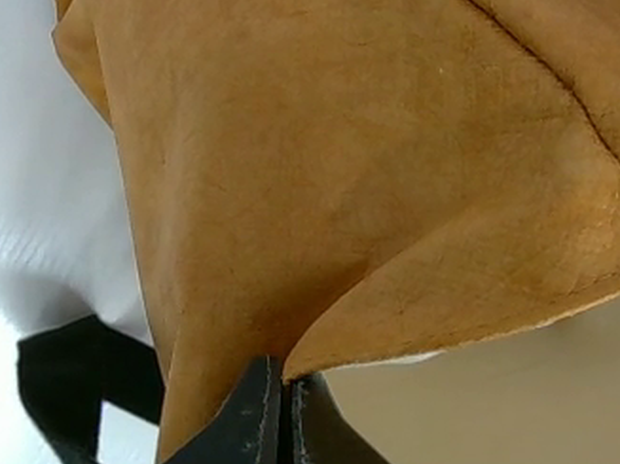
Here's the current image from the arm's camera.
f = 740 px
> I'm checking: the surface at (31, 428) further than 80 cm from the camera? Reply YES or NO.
NO
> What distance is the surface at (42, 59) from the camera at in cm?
The range from the camera to the surface at (42, 59) is 30.0 cm.
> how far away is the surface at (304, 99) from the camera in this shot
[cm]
From the lens, the surface at (304, 99) is about 16.9 cm away.
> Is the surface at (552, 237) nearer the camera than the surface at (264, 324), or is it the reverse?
The surface at (552, 237) and the surface at (264, 324) differ in depth, and the closer of them is the surface at (552, 237).
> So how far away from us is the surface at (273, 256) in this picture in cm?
The surface at (273, 256) has a depth from the camera of 16.0 cm.
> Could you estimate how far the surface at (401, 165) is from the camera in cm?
The estimated depth of the surface at (401, 165) from the camera is 15.8 cm.
